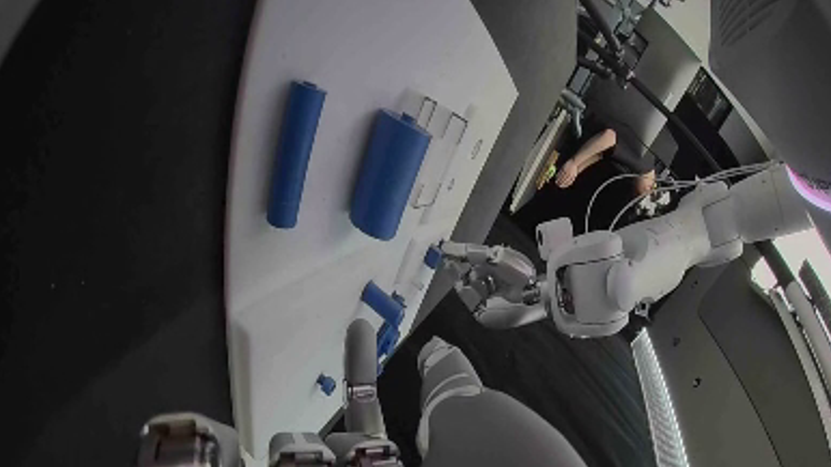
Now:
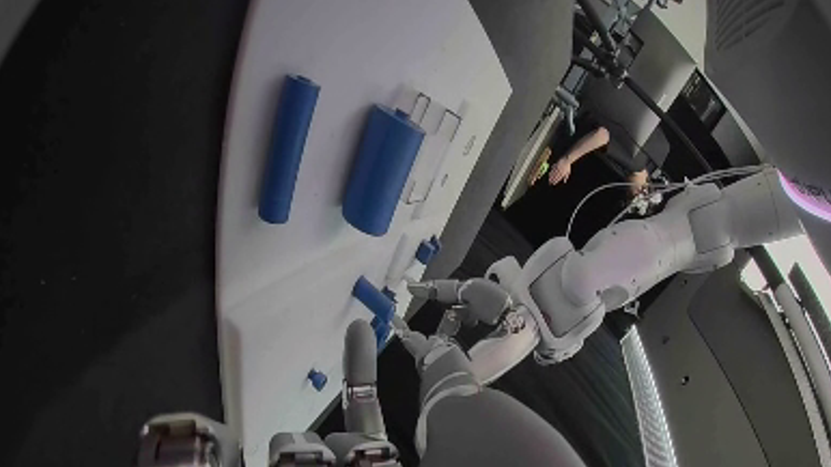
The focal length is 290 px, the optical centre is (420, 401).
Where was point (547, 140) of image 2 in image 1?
[554, 144]
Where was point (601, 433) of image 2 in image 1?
[612, 437]
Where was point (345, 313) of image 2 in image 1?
[353, 317]
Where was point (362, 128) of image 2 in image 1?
[369, 132]
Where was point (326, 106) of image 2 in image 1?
[332, 110]
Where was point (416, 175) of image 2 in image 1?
[423, 179]
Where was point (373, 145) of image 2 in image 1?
[380, 149]
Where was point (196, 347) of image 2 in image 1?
[206, 352]
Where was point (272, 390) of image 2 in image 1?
[281, 395]
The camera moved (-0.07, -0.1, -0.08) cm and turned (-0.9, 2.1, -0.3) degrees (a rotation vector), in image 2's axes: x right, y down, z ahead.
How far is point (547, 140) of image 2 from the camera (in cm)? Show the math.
In image 1: (554, 144)
Lens distortion: too large to triangulate
Depth: about 137.6 cm
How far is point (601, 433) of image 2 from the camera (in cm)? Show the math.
In image 1: (612, 437)
Lens distortion: too large to triangulate
Depth: about 169.4 cm
